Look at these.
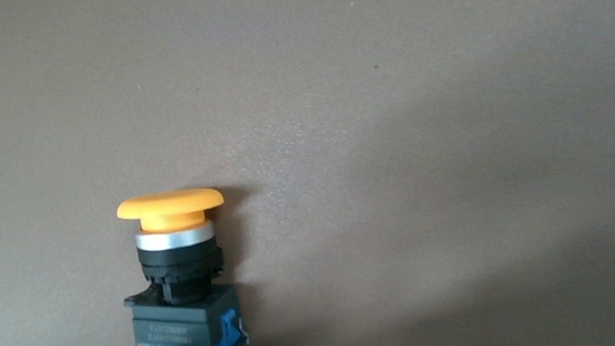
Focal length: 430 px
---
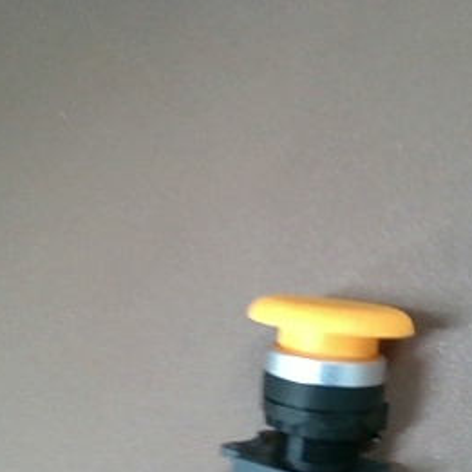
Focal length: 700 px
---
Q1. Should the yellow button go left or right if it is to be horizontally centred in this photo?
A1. left

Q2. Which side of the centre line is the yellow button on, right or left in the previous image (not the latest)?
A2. left

